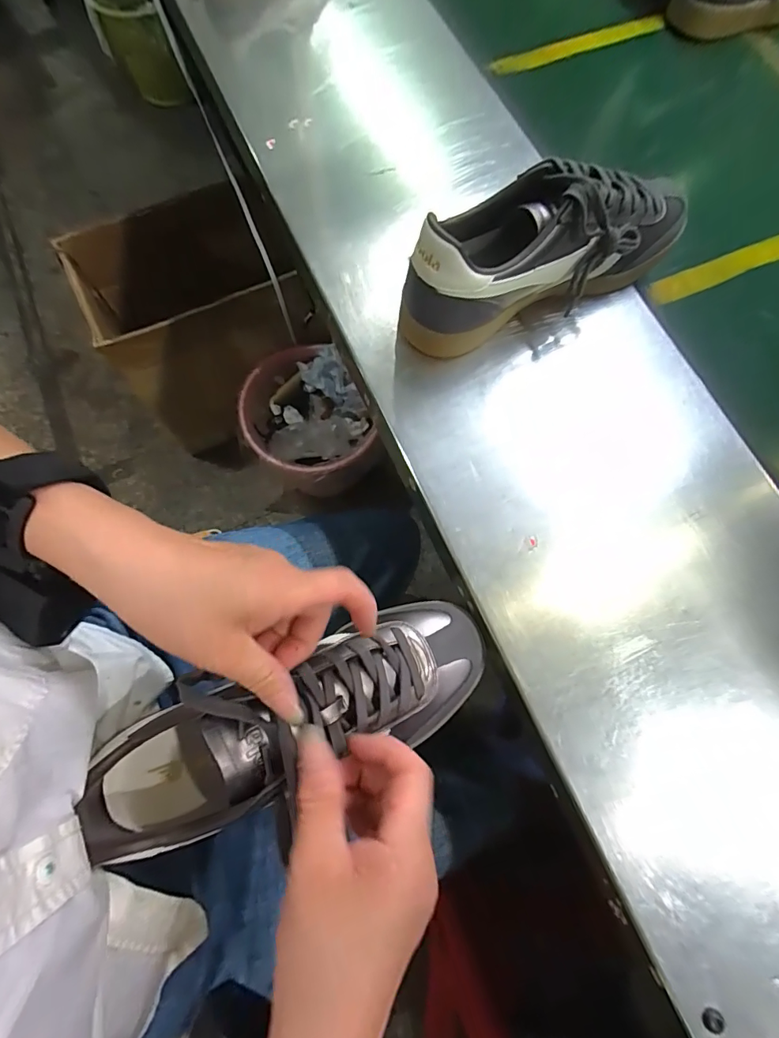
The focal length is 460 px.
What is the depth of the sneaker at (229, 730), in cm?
28.7
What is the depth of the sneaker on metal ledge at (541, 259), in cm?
36.7
